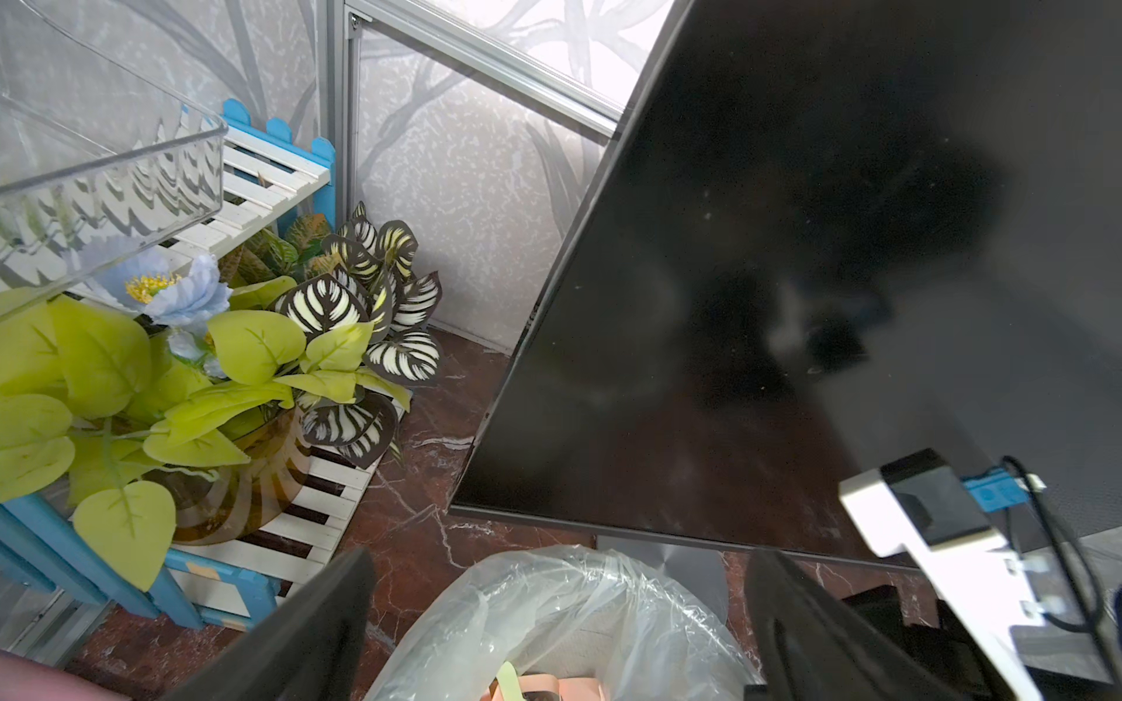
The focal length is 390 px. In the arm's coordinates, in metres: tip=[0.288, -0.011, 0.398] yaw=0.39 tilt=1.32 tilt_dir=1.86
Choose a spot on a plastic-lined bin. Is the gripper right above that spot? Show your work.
Plastic-lined bin: pixel (146, 179)
Going straight down, the gripper lands at: (449, 685)
Gap right in the image ≈ -0.191 m
Gap up in the image ≈ 0.146 m
Image right, in the arm's axes = (cos(yaw), sin(yaw)) = (cos(0.39), sin(0.39)) = (0.925, 0.380)
Image up, in the arm's axes = (-sin(yaw), cos(yaw)) = (-0.380, 0.925)
Move = gap right · image right + gap up · image up = -0.191 · (0.925, 0.380) + 0.146 · (-0.380, 0.925) = (-0.232, 0.062) m
Goal = tip + move = (0.288, -0.011) + (-0.232, 0.062) = (0.056, 0.051) m
Distance to move = √((-0.232)² + 0.062²) = 0.240 m
Lined up (within 0.02 m)? 0.240 ≥ 0.02, so no
